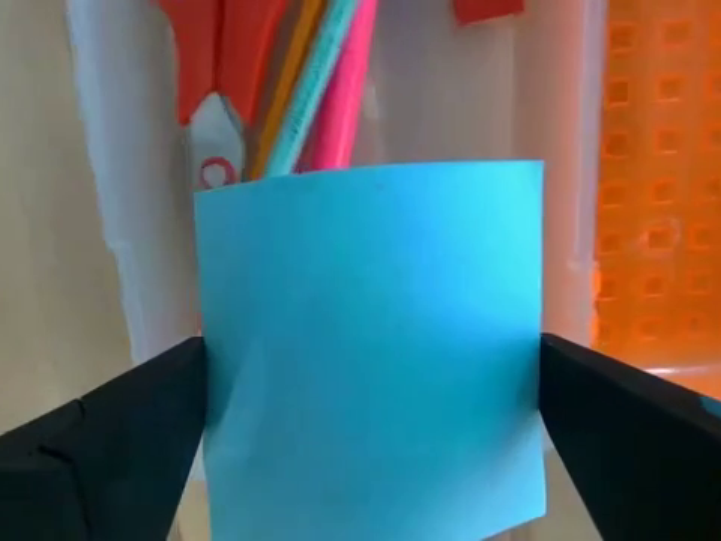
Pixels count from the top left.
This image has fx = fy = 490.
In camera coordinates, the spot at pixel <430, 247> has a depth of 0.083m.
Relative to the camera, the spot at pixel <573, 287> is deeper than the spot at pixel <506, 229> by 0.064m.
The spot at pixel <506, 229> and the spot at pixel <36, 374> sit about 0.168m from each other.
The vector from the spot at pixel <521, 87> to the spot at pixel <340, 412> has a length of 0.127m.
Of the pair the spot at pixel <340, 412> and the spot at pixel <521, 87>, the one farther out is the spot at pixel <521, 87>.
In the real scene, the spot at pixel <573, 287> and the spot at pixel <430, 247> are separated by 0.091m, point to point.
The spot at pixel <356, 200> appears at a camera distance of 0.080m.
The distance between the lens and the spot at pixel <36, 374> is 0.166m.
